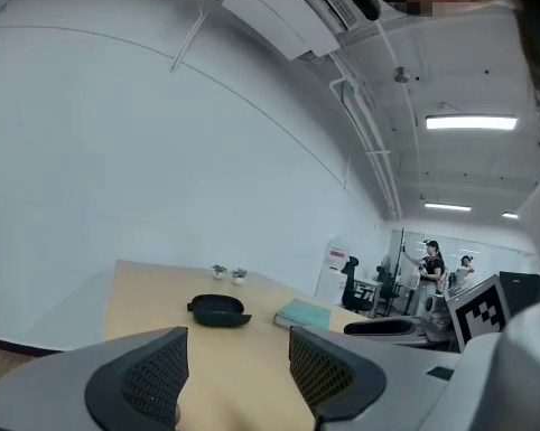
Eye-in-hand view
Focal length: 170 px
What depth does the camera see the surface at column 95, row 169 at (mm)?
Roughly 610 millimeters from the viewpoint.
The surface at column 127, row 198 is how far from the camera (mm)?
Somewhere near 734 millimeters.
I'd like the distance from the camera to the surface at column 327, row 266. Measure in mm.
Its depth is about 2302 millimeters.
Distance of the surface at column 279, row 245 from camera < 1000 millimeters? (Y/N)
N.
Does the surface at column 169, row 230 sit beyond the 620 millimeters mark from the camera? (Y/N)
Y.
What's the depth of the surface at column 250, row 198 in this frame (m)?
Its depth is about 1.37 meters.
